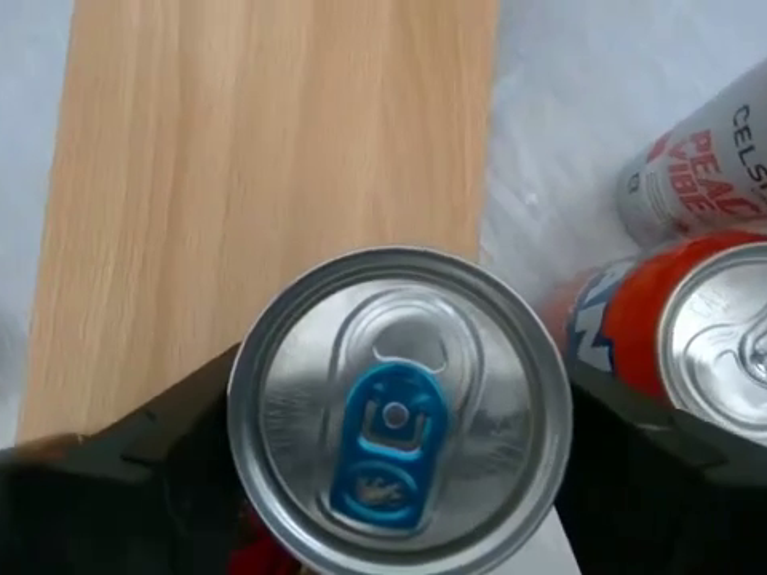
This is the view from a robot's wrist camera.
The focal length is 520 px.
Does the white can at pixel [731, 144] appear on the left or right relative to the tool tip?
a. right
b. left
a.
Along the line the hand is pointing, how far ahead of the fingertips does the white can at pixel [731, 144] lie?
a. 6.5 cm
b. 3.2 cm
a.
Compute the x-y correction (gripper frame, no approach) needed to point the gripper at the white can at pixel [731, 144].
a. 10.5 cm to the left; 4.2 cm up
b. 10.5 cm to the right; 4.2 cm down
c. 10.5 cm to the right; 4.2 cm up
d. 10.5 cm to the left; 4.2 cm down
c.
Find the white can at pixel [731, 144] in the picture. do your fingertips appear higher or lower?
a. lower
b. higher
a.
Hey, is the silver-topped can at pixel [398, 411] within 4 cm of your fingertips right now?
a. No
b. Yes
b.
